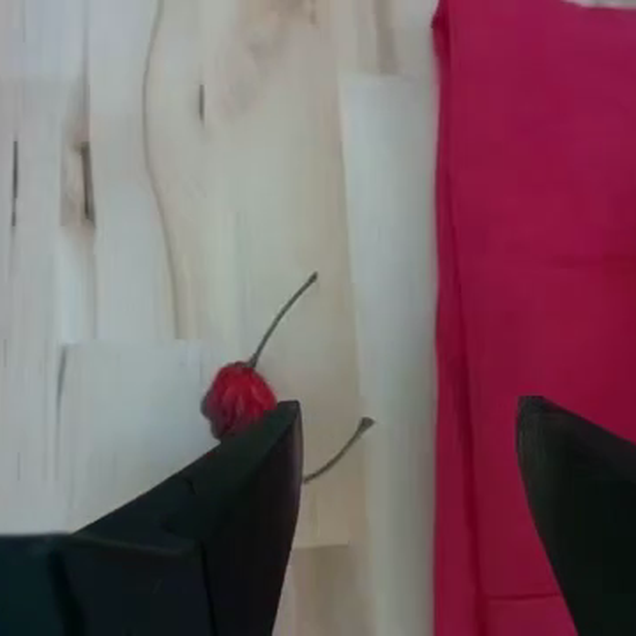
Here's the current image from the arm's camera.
the stem seen at (310, 281) axial distance ahead of gripper	7.2 cm
the stem seen at (310, 281) L-R distance from jaws	left by 2.4 cm
the stem seen at (310, 281) up/down from approach axis (gripper frame)	up by 0.8 cm
